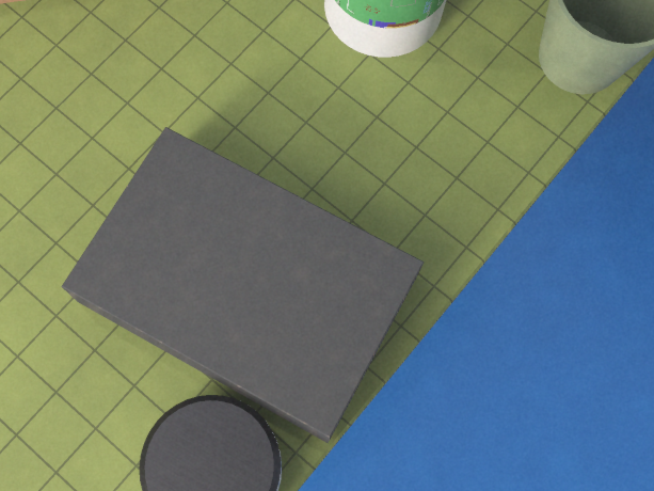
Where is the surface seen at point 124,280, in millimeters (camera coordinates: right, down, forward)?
(-126, 22, 541)

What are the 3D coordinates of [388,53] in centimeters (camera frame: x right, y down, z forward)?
(4.5, -13.9, 63.5)

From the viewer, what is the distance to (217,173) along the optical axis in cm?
56.3

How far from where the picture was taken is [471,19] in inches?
25.61

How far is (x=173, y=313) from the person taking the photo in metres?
0.535

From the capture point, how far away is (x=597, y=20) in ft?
2.109

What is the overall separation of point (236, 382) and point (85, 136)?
218 mm

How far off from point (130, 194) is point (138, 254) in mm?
41

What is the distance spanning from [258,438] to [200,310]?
0.086 meters

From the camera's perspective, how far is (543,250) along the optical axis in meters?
1.378

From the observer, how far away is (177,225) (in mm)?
552

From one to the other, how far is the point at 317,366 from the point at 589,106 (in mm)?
280

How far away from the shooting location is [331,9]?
62.3 cm

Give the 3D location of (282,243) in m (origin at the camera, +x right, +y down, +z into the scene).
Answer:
(-0.028, -0.001, 0.551)

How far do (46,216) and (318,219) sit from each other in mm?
192

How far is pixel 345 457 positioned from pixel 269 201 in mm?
796

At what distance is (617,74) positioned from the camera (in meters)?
0.599

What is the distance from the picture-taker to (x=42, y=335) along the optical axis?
0.572 meters
